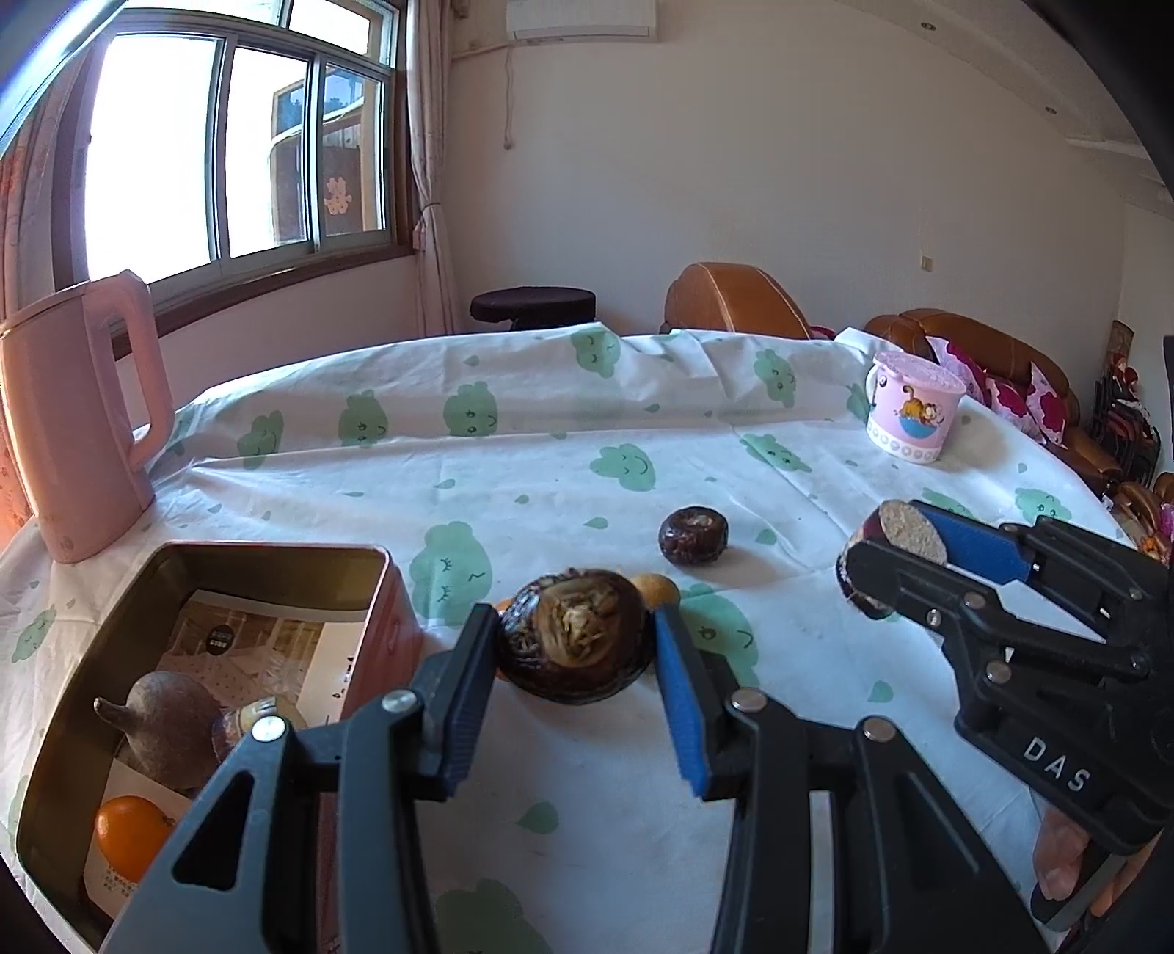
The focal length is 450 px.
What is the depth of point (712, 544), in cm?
22.0
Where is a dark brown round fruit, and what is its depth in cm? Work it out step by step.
Pixel: (695, 534)
Opposite edges: (658, 535), (727, 535)
Span in pixels = 727 - 658 = 69 px
True span: about 3.6 cm
Depth = focal length * true span / span in pixels = 450 * 3.6 / 69 = 23.5 cm
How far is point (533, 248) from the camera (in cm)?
213.8
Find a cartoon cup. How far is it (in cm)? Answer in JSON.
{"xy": [915, 395], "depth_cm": 30.7}
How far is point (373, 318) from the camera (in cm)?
171.3
